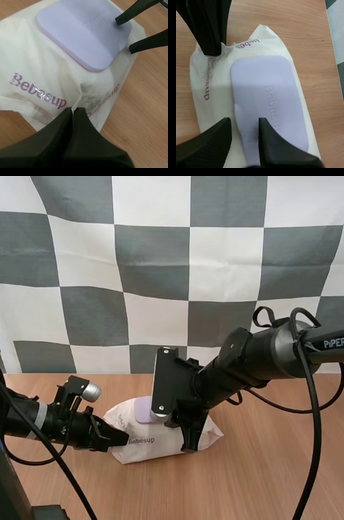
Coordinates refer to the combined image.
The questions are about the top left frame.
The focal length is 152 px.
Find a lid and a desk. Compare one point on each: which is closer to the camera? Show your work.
Lid: at (81, 32), depth ~ 13.6 cm
Desk: at (167, 109), depth ~ 24.4 cm
Depths: 13.6 < 24.4
Answer: lid
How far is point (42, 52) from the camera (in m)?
0.119
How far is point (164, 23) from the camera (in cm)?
44.2
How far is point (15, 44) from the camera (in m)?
0.117
